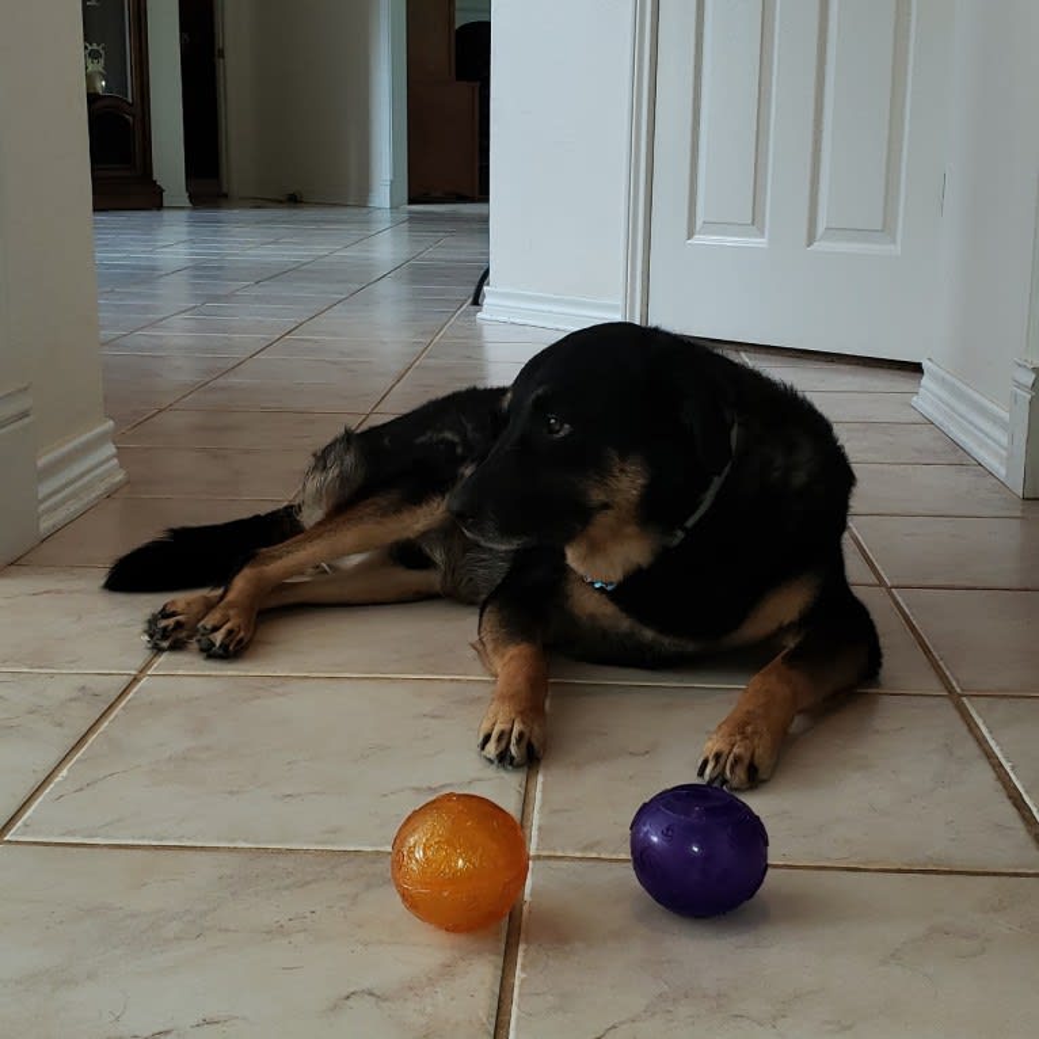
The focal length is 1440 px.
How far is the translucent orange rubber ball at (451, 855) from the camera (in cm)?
116.7
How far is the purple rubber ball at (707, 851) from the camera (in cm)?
120.8
